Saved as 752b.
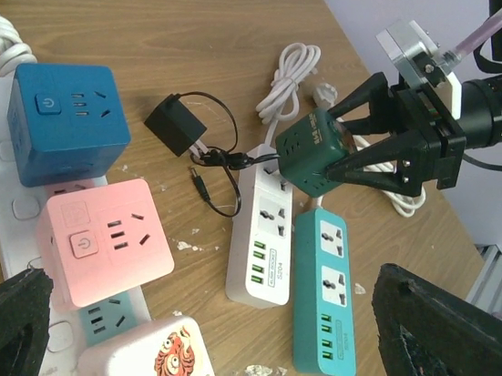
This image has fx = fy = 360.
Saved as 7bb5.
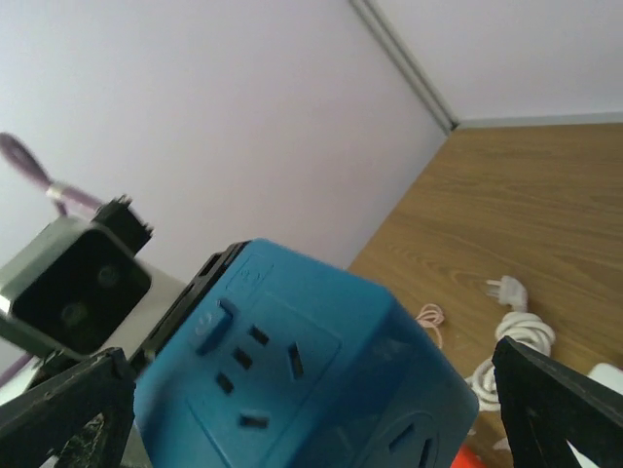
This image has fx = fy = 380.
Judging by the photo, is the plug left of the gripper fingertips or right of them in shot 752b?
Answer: Left.
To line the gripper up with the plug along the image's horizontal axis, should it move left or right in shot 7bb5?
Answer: Right.
